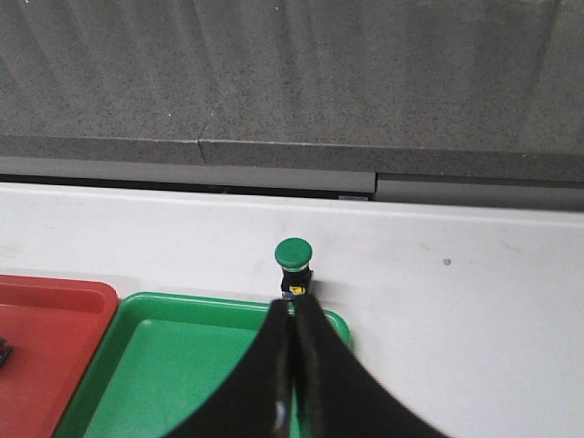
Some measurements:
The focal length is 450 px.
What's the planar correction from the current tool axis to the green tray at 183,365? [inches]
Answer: Move the gripper 4.4 in left and 9.3 in down.
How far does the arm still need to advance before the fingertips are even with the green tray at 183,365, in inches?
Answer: About 10.7 in, forward only.
